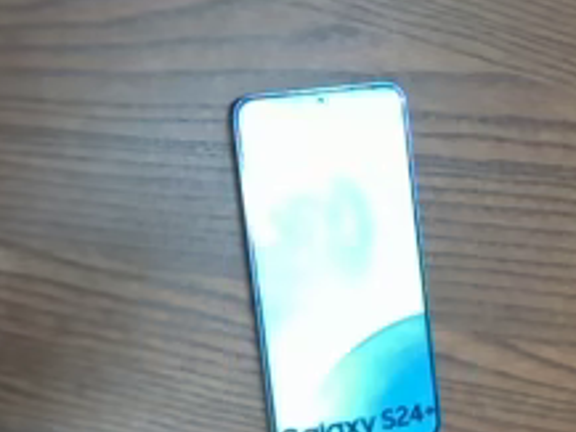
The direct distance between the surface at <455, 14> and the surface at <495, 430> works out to 19.0 cm.
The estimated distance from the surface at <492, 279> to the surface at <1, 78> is 22.7 cm.
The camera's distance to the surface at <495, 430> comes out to 39.4 cm.
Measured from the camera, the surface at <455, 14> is 38.4 cm away.
